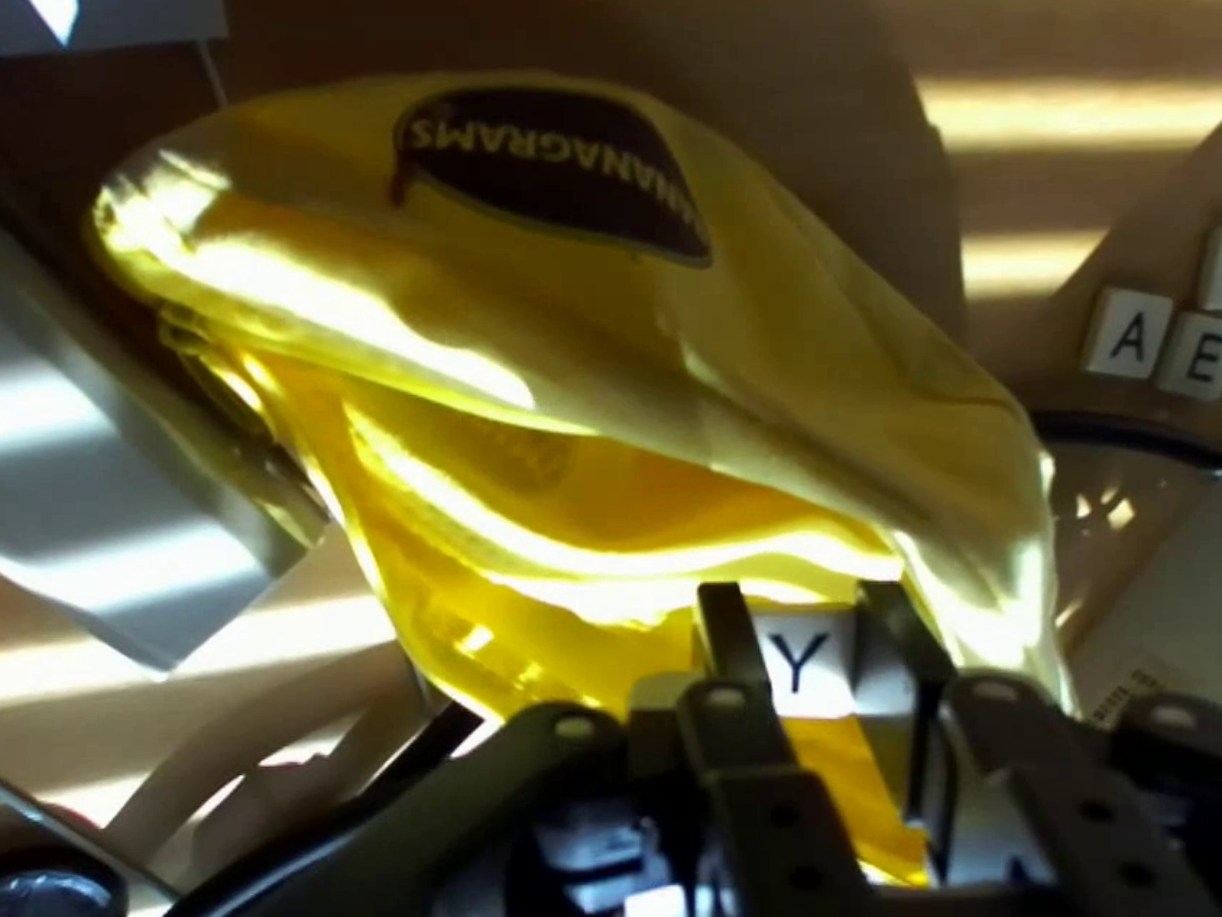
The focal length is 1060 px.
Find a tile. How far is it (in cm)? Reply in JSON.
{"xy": [1208, 339], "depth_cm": 24.6}
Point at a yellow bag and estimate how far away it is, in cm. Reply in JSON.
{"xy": [603, 389], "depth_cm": 14.3}
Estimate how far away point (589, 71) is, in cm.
18.4
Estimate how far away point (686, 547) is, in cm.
16.6
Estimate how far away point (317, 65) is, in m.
0.170
